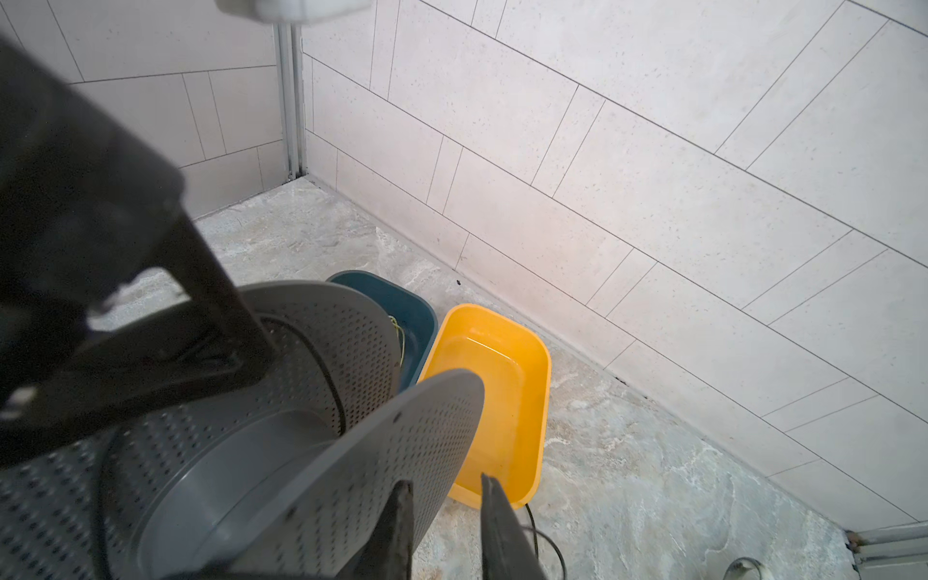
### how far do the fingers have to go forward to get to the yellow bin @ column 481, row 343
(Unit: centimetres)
38.5 centimetres.

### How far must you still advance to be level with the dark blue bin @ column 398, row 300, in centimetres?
37.3 centimetres.

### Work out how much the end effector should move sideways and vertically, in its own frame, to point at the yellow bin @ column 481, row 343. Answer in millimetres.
Right: 61 millimetres, then down: 191 millimetres.

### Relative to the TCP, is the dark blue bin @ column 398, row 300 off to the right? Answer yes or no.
No.

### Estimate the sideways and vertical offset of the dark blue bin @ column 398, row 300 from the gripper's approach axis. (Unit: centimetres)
Left: 6.7 centimetres, then down: 11.5 centimetres.

